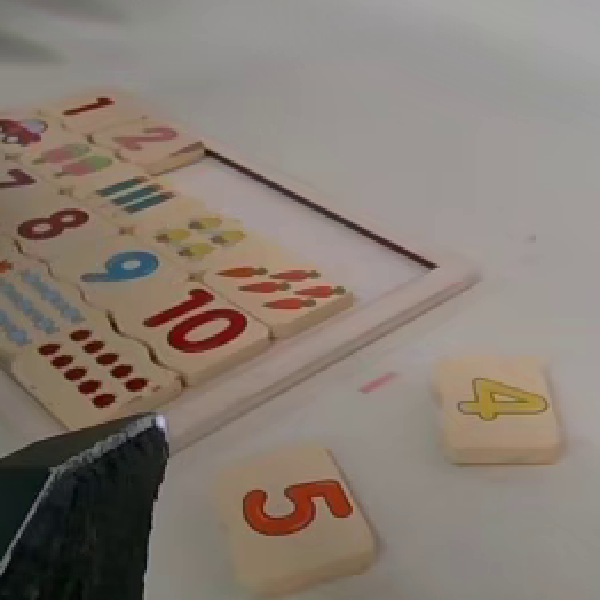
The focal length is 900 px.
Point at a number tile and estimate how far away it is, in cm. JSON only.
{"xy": [301, 534], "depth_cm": 17.9}
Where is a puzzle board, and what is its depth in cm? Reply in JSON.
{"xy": [101, 266], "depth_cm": 25.4}
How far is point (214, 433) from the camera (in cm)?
20.4
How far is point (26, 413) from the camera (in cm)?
20.8
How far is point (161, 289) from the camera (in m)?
0.244
